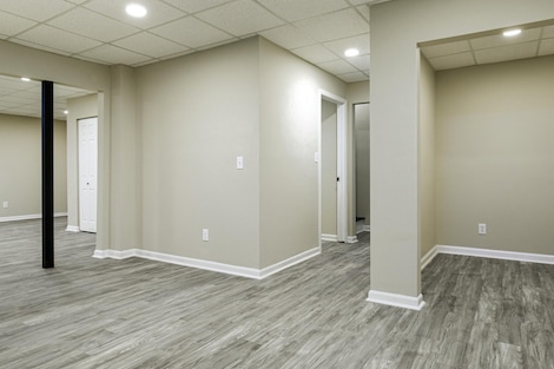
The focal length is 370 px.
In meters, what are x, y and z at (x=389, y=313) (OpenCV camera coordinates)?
(0.87, 0.98, 2.82)

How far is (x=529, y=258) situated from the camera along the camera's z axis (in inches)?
168

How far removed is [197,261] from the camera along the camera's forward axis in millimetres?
4259

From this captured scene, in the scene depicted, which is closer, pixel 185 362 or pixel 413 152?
pixel 185 362

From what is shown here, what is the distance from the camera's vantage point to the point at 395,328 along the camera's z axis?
254cm

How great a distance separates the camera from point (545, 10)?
238 cm

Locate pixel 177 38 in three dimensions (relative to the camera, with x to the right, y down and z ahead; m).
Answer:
(-1.02, -1.50, 3.75)

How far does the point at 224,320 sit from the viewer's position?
8.95 ft

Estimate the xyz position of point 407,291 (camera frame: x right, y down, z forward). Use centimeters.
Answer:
(104, 85, 291)

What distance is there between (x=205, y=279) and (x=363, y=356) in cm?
201

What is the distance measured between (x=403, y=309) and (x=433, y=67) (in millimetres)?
3191

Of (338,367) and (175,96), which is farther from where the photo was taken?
(175,96)

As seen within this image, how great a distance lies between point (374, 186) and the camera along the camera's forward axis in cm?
303

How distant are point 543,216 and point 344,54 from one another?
299 centimetres

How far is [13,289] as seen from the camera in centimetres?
351

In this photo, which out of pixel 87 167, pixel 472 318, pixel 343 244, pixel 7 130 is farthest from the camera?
pixel 7 130

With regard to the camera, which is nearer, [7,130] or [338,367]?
[338,367]

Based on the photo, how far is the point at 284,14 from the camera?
317 centimetres

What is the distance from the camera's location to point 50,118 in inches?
171

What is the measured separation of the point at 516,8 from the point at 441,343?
2297 millimetres

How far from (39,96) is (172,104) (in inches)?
135

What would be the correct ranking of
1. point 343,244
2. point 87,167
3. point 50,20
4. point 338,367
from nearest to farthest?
point 338,367, point 50,20, point 343,244, point 87,167

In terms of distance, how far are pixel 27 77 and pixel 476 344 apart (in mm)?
4842
